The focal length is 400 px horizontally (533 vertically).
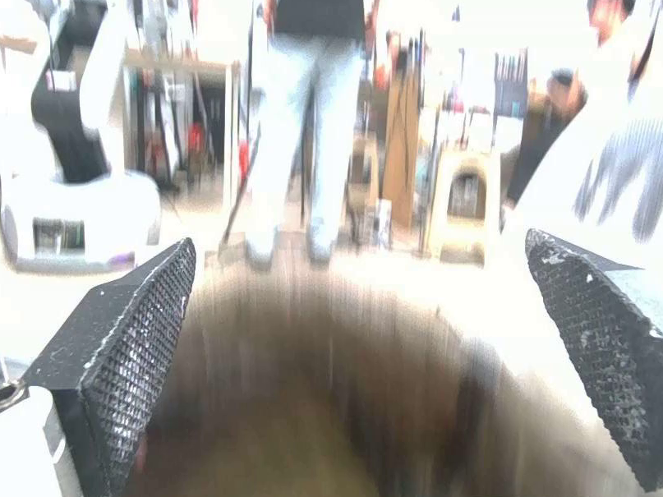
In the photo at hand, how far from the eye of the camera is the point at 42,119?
1.379 meters

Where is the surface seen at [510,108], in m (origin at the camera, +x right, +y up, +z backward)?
(0.961, 0.567, -2.142)

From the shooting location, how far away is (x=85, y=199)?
1373 millimetres

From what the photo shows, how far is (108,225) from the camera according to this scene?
1.402m

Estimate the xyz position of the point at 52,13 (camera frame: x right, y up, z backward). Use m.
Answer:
(-1.149, 0.727, -1.615)

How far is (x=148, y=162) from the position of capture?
284.2cm

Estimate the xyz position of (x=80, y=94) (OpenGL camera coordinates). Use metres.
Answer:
(-0.896, 0.413, -1.407)

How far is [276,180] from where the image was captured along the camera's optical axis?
1.664 m

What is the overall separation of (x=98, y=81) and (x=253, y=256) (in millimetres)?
766

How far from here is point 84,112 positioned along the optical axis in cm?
140.6

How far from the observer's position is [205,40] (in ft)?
7.683

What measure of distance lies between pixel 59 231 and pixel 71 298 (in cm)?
24.2

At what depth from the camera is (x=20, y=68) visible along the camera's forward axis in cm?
224.0

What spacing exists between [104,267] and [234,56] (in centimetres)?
132.6

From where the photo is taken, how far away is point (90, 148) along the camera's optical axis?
147.3 centimetres
